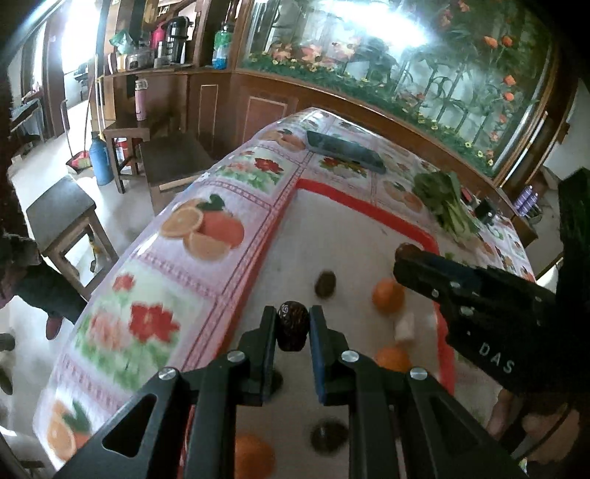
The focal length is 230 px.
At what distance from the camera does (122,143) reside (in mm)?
1085

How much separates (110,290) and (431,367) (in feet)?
1.00

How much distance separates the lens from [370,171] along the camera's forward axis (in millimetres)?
389

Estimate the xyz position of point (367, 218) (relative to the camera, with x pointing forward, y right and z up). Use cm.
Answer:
(27.3, 9.6, 4.5)

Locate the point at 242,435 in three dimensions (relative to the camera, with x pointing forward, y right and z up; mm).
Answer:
(107, -31, -115)

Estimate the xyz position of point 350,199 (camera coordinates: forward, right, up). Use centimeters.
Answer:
(26.2, 7.1, 6.6)

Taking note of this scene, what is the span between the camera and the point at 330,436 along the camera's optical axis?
4.44 inches

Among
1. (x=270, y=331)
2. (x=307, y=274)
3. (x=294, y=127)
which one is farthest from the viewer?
(x=294, y=127)

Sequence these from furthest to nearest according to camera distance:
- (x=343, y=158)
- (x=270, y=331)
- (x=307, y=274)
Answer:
(x=343, y=158) → (x=307, y=274) → (x=270, y=331)

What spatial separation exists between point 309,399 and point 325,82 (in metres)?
1.31

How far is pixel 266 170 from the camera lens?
0.949 ft

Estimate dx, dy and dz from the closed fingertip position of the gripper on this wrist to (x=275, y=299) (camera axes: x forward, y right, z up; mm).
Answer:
(57, -13, -4)

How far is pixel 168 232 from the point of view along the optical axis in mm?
192

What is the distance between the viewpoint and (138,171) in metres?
1.23

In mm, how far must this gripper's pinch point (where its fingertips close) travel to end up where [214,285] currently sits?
81

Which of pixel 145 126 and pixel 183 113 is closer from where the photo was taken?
pixel 145 126

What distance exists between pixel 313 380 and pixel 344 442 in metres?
0.06

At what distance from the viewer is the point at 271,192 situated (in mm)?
267

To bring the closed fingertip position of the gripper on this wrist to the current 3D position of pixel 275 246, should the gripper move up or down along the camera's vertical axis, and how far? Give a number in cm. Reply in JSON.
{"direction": "up", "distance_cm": 4.2}

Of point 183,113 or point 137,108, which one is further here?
point 183,113

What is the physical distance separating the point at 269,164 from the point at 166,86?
47.65 inches

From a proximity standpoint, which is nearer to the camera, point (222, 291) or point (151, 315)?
point (151, 315)

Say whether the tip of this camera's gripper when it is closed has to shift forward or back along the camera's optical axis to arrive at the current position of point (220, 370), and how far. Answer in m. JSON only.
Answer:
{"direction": "back", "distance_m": 0.064}

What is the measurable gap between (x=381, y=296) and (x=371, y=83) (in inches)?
49.36

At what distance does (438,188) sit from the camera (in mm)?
368

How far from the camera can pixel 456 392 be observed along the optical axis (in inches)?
6.57

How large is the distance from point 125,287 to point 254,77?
1267 mm
